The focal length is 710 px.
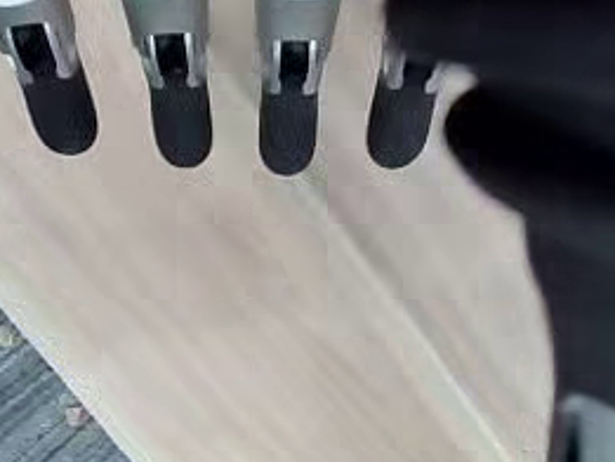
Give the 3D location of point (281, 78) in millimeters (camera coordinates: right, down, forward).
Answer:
(-6, -32, 154)

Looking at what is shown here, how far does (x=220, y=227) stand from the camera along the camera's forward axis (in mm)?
612

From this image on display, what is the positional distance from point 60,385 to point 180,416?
0.361ft

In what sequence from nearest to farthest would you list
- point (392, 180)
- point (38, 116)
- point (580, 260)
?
point (580, 260) < point (38, 116) < point (392, 180)

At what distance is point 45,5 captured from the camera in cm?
12.3

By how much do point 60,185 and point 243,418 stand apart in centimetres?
24.0

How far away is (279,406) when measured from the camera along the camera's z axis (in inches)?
23.58

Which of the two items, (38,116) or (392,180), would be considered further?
(392,180)

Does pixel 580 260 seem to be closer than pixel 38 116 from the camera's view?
Yes

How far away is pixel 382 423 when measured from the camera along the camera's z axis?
63.9cm

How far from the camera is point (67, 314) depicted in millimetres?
538

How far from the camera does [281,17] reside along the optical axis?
0.140 metres

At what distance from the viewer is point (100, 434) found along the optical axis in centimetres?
59.0

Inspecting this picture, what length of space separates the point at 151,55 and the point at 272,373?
0.470 meters

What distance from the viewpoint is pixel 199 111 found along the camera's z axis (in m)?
0.177

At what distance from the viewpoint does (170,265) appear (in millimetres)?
584

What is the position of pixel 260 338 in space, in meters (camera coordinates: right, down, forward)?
(-0.041, 0.092, 0.605)

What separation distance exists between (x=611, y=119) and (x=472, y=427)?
0.155 meters

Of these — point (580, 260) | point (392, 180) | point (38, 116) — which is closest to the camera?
point (580, 260)

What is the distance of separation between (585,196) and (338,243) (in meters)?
0.131

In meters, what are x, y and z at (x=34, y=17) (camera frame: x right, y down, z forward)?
(-0.047, -0.037, 0.125)

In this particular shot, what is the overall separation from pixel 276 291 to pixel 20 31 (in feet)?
1.651

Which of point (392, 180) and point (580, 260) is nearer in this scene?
point (580, 260)
